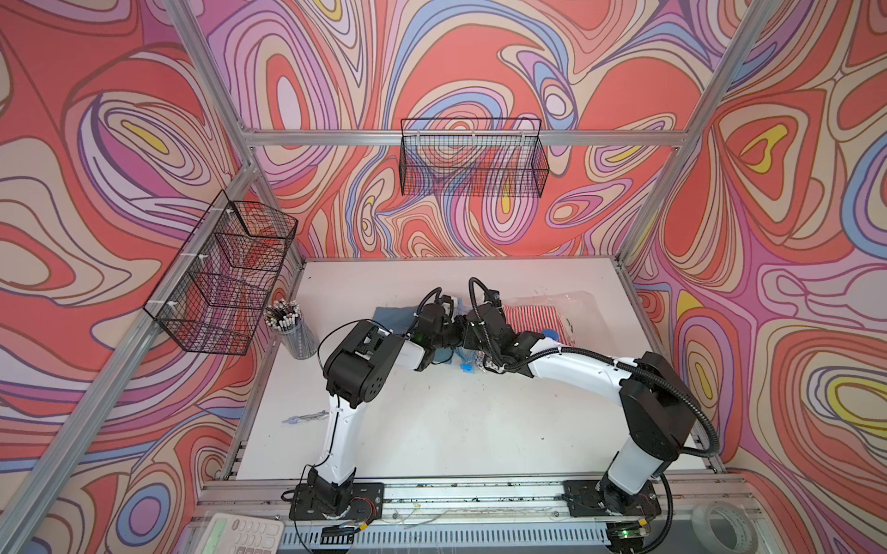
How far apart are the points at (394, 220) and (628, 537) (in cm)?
104.0
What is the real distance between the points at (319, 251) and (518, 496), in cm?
99.5
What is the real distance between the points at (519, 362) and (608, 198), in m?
0.735
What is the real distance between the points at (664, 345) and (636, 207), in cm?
45.0
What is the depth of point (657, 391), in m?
0.522
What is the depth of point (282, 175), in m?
1.002
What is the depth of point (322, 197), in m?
1.069
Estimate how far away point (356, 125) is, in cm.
90.8
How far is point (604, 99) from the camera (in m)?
0.864
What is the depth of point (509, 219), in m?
1.150
